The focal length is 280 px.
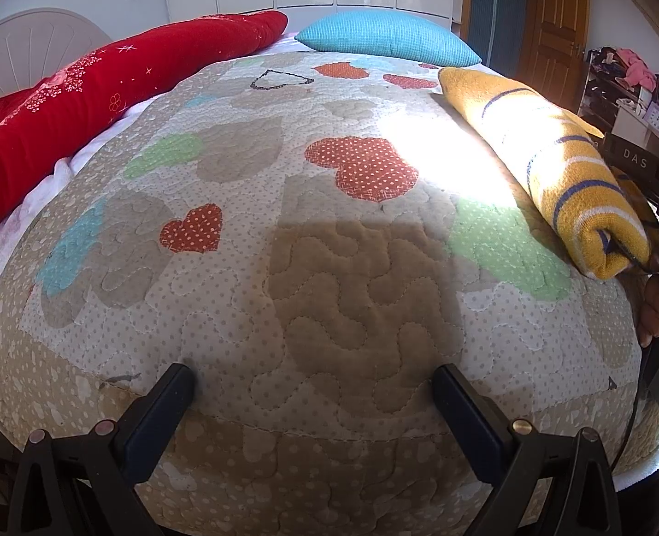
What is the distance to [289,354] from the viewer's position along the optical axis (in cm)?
10.6

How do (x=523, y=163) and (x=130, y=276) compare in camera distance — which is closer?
(x=130, y=276)

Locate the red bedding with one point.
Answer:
[63,113]

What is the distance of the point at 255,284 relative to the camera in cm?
12.3

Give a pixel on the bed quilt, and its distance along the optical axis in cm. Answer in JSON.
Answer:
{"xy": [316, 297], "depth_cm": 12.1}

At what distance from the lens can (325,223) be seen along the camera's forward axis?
151 mm

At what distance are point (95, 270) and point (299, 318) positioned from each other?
12.7cm

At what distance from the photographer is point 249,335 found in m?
0.109

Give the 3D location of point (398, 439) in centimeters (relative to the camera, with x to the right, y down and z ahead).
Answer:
(2.7, 6.3, 8.9)

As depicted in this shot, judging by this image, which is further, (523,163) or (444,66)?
(444,66)

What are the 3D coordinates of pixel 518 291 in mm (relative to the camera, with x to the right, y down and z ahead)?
(98, 11, 122)

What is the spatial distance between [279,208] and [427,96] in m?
0.306

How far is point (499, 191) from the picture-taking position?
6.86 inches

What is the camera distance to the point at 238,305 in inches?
4.60

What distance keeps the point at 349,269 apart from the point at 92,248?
16.2cm

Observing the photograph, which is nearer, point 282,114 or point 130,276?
point 130,276

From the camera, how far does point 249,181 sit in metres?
0.182

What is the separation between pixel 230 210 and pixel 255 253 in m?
0.043

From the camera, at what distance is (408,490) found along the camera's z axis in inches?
3.22
